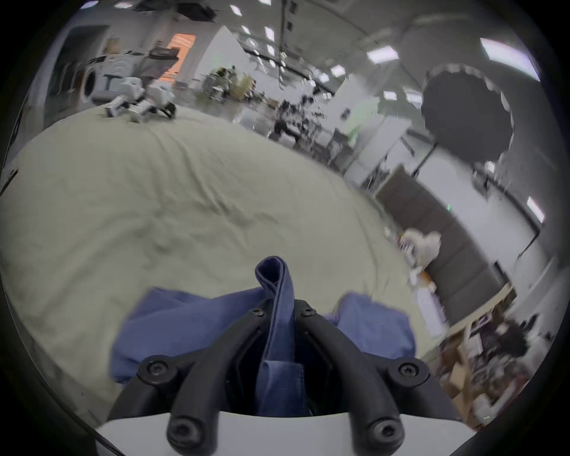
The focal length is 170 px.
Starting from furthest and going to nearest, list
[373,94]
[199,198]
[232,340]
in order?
1. [373,94]
2. [199,198]
3. [232,340]

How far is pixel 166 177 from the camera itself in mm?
290

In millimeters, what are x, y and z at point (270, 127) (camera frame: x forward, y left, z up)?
(4005, 409, 2707)

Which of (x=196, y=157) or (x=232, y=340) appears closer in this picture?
(x=232, y=340)

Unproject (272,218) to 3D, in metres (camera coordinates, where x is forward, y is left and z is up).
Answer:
(0.378, 0.030, 0.023)

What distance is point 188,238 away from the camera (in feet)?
0.757

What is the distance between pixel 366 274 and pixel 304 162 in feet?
2.388

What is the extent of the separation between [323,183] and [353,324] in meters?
0.675

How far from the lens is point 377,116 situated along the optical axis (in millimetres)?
2912

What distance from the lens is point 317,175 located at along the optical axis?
33.69 inches

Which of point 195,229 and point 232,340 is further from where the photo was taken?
point 195,229

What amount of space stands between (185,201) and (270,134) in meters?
3.866

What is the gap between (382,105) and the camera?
4.922 metres

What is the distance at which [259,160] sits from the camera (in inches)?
23.57

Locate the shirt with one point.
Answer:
(277, 287)

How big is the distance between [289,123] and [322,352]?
4365mm

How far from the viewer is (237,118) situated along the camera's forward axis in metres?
3.413

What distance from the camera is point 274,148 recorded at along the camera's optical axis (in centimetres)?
82.3
